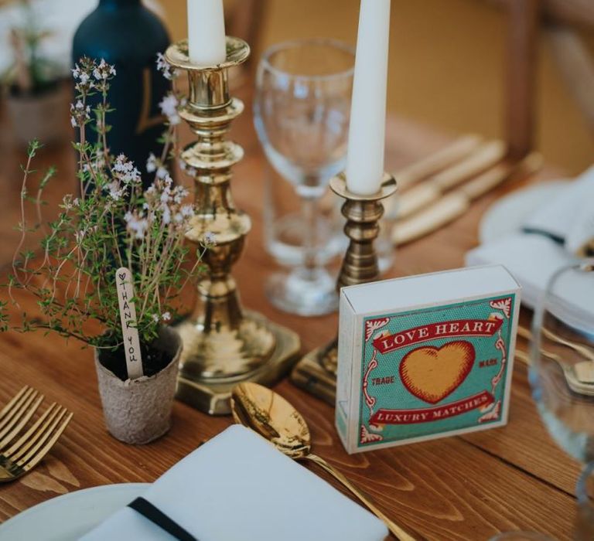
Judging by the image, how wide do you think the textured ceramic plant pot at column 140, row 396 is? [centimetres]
Just about 4.8 centimetres.
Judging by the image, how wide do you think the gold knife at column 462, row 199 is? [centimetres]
Just about 1.6 centimetres.
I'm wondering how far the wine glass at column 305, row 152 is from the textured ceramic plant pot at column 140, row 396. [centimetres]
Best guess: 22.8 centimetres.
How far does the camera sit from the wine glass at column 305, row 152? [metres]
Estimated at 0.834 metres.
